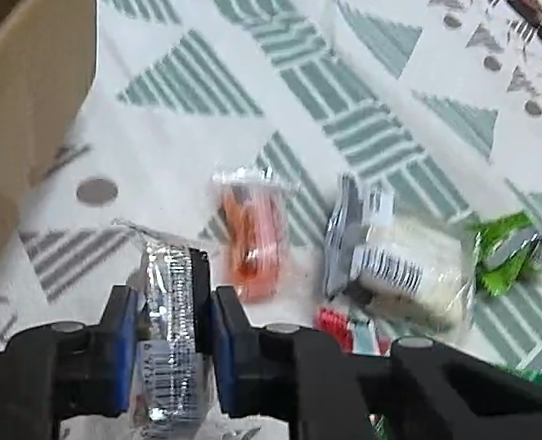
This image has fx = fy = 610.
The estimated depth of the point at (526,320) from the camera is 287 mm.
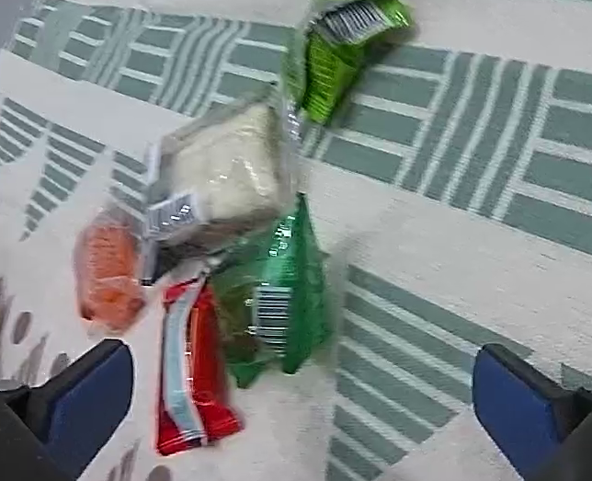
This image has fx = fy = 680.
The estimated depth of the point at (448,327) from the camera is 193 mm.
